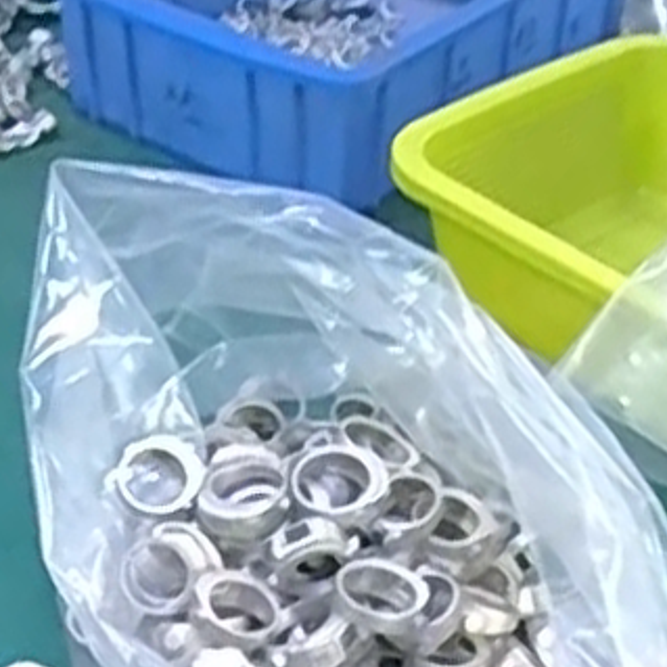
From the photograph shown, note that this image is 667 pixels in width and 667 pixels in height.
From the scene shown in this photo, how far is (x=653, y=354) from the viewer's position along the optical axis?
0.43 m

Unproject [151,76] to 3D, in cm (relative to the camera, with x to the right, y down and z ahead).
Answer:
(-8.9, -12.6, 66.1)

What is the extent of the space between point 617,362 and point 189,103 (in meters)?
0.31

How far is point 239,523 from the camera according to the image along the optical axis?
38.7cm

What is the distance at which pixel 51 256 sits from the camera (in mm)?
401

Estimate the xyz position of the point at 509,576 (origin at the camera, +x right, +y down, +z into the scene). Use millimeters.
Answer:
(55, 76, 417)

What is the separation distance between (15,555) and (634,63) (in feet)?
1.18

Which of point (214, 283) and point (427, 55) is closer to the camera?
point (214, 283)

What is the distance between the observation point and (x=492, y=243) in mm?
548

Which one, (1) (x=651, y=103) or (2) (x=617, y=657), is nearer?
(2) (x=617, y=657)

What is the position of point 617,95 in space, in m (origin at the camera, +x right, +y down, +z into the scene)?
(0.131, -0.109, 0.622)

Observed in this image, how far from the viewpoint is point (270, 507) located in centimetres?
38.9

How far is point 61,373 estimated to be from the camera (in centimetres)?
40.6

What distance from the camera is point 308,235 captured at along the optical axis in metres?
0.38

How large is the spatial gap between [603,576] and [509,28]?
0.41 m

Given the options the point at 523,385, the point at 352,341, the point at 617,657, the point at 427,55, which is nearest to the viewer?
the point at 617,657

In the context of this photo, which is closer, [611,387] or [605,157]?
[611,387]

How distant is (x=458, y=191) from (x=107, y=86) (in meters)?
0.24

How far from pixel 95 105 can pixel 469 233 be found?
0.26 m

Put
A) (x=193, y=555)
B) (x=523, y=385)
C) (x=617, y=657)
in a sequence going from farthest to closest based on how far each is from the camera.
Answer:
(x=193, y=555)
(x=523, y=385)
(x=617, y=657)

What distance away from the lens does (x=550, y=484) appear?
0.34 metres

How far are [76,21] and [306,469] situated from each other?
14.05 inches

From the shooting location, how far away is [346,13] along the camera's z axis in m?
0.81
